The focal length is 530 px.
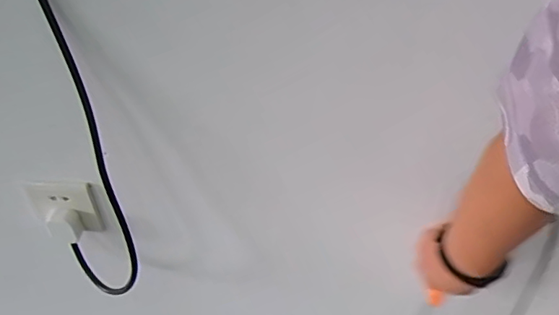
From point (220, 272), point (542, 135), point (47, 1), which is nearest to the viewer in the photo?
point (542, 135)

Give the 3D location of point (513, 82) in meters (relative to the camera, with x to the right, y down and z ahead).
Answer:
(0.151, -0.048, 0.342)

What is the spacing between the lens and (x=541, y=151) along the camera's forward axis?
308 millimetres

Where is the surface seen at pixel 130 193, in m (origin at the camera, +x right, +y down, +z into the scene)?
(-0.194, 0.047, 0.690)

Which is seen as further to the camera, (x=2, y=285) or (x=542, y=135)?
(x=2, y=285)

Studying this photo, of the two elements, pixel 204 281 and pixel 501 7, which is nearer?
pixel 501 7

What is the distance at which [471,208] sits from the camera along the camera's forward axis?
0.47m

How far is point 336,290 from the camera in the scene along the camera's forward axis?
773mm

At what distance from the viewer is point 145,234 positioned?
2.382ft

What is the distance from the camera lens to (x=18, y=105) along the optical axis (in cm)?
59.4

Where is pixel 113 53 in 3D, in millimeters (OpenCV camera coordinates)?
(-177, -111, 563)

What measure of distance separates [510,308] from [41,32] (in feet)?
2.18

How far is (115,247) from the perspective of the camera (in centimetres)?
74.2

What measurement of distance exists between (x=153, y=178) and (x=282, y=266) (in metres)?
0.23

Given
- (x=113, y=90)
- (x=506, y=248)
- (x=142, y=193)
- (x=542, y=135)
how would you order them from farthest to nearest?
1. (x=142, y=193)
2. (x=113, y=90)
3. (x=506, y=248)
4. (x=542, y=135)

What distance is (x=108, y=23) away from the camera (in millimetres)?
536

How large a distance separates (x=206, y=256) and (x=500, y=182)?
457mm

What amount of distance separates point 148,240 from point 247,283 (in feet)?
0.52

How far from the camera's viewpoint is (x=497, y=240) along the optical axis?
466mm

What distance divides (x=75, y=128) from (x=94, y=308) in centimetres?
42.3

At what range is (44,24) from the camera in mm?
548

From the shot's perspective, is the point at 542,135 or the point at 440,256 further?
the point at 440,256

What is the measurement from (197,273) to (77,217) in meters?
0.19
